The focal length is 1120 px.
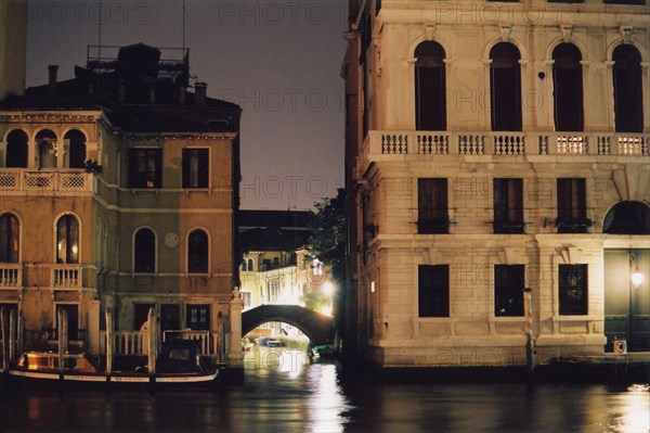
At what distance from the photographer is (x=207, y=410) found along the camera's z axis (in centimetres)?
2727

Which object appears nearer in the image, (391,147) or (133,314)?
(391,147)

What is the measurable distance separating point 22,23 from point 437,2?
58.9 feet

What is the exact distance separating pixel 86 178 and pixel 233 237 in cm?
842

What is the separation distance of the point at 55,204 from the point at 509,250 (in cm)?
1581

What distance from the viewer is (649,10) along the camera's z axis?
37250mm

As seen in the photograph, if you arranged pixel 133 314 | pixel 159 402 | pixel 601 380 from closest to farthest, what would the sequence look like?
pixel 159 402, pixel 601 380, pixel 133 314

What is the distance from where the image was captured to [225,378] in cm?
3575

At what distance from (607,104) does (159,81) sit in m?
23.9

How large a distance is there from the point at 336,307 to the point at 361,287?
13980mm

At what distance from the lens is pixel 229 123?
4866 cm

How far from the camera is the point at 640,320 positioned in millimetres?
37250

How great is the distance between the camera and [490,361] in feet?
118

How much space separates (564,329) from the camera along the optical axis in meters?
36.2

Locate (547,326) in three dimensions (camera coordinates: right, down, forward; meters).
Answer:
(7.21, 3.55, 36.22)

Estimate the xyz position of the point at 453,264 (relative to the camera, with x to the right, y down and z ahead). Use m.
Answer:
(4.14, 1.54, 36.06)

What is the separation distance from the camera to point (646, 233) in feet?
122

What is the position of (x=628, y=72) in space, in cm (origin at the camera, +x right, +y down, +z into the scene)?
(1019, -483, 3750)

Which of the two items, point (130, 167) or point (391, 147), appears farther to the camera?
point (130, 167)

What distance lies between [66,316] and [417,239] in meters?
11.4

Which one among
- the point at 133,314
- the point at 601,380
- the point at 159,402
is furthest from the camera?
the point at 133,314

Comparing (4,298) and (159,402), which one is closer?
(159,402)

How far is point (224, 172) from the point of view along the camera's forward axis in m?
43.5
